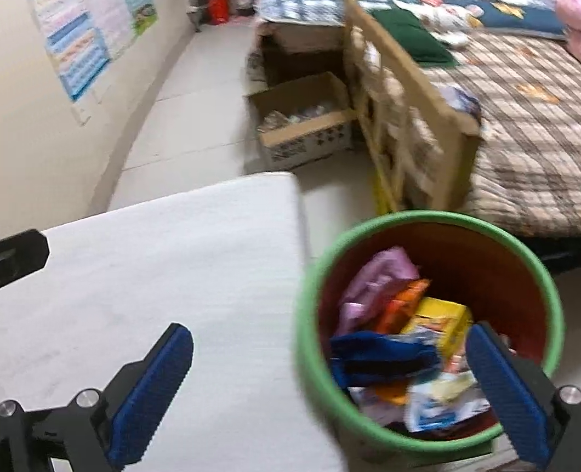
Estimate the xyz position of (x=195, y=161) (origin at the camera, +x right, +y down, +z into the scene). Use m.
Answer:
(-0.371, -0.282, 1.250)

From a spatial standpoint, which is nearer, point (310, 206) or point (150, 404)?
point (150, 404)

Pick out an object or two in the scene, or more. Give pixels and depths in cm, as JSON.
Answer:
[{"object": "slatted wooden footboard", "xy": [404, 115], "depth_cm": 52.1}, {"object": "cardboard box", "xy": [305, 128], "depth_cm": 95.0}, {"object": "bed", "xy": [579, 134], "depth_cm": 46.4}, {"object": "glossy poster", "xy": [86, 13], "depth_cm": 99.9}, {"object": "bin", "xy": [546, 282], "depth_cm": 24.5}]

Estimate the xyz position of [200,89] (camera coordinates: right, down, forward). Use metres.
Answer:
(-0.501, -0.776, 1.651)

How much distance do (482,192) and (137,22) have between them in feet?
6.362

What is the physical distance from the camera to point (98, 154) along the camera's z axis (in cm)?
117.9

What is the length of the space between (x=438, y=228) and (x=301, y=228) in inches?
6.12

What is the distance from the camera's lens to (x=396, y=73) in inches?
19.43

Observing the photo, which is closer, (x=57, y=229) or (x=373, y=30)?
(x=57, y=229)

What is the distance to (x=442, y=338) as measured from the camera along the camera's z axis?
0.315 metres

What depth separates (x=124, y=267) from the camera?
1.292ft

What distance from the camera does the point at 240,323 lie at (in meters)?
0.325

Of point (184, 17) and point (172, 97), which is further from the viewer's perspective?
point (184, 17)

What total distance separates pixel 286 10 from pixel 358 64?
0.303m

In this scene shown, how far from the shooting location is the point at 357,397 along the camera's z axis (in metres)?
0.319

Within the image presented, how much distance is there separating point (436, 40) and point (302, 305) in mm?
801

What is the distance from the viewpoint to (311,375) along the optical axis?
0.815 ft

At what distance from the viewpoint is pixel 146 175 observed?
4.139ft
